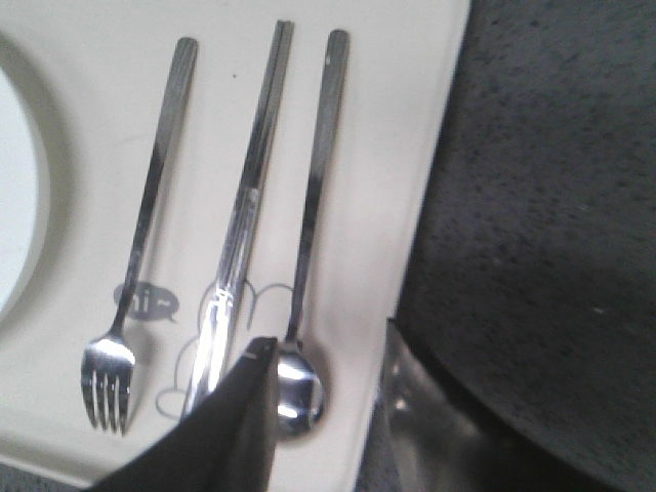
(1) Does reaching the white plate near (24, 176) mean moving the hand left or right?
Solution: left
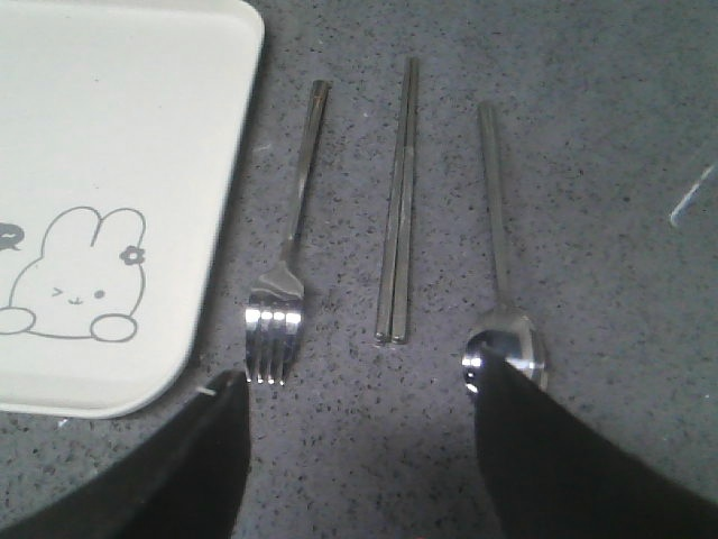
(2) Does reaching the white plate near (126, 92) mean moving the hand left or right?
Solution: left
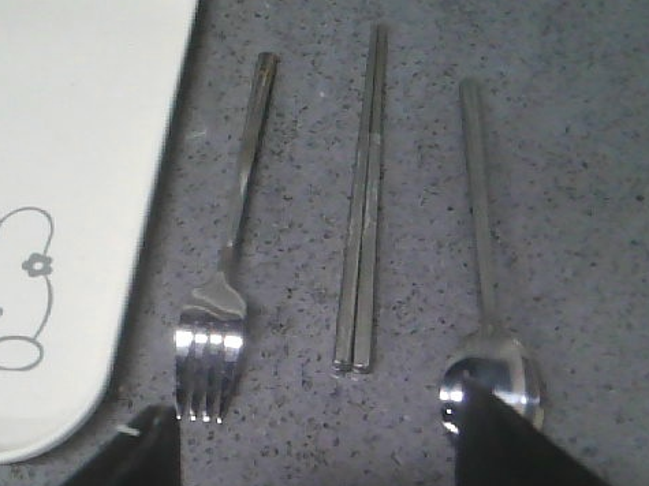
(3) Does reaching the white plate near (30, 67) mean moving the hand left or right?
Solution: left
